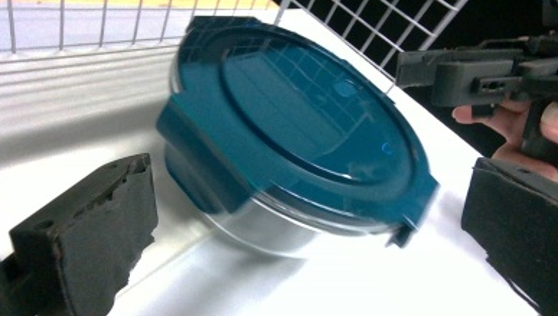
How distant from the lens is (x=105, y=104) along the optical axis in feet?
0.621

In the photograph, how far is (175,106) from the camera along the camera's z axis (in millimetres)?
125

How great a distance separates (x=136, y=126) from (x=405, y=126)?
0.546 feet

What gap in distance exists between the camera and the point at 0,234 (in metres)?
0.123

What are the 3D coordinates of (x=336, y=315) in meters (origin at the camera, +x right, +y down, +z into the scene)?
(0.034, 0.091, 0.182)

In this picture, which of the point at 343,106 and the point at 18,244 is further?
the point at 343,106

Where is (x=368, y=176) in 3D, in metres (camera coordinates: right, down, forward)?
(0.043, 0.009, 0.152)

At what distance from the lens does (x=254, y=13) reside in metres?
0.433

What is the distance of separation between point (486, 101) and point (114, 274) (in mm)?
199

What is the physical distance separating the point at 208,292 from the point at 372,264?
12.0cm

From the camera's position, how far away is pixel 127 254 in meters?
0.069

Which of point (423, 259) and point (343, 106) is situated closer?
point (343, 106)

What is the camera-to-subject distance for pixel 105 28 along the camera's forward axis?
242mm

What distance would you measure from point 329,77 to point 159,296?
0.505ft

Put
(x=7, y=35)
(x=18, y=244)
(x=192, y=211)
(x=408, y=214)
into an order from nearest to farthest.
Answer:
(x=18, y=244) → (x=408, y=214) → (x=192, y=211) → (x=7, y=35)

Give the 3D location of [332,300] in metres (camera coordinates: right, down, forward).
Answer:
(0.032, 0.085, 0.186)

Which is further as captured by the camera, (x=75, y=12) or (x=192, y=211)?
(x=75, y=12)

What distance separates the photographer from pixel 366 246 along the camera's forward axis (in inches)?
9.06

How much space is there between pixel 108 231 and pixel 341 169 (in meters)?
0.105

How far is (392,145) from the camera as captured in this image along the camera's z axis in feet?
0.598

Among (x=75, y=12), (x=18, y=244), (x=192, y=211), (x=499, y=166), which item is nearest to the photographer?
(x=18, y=244)

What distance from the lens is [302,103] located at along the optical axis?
0.170 m

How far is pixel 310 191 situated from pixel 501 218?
0.065 metres
